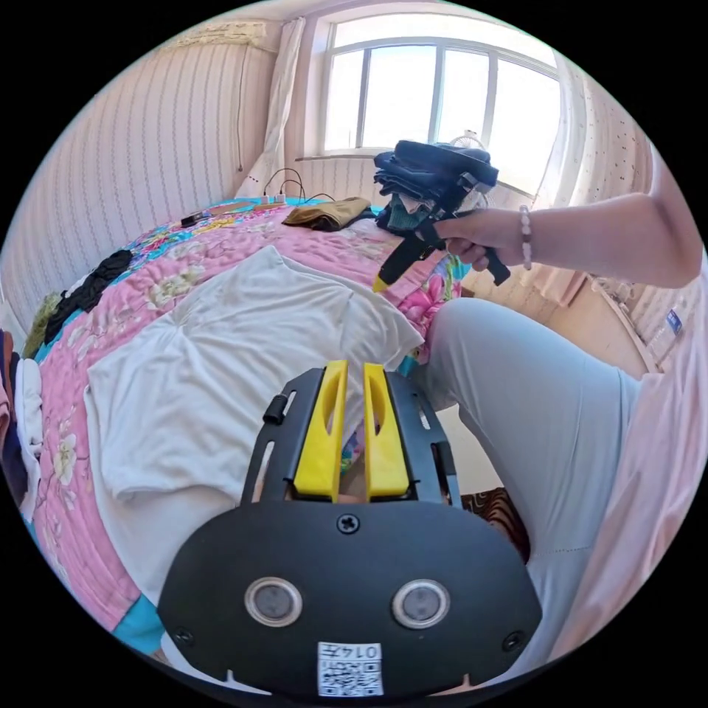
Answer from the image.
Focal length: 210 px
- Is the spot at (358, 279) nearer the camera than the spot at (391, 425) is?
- no
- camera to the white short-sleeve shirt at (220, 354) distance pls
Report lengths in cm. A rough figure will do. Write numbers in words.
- twenty-six centimetres
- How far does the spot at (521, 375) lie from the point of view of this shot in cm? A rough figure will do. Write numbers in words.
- twenty-three centimetres
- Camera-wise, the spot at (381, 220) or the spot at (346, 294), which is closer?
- the spot at (346, 294)
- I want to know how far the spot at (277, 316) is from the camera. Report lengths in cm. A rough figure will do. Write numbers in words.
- thirty-one centimetres
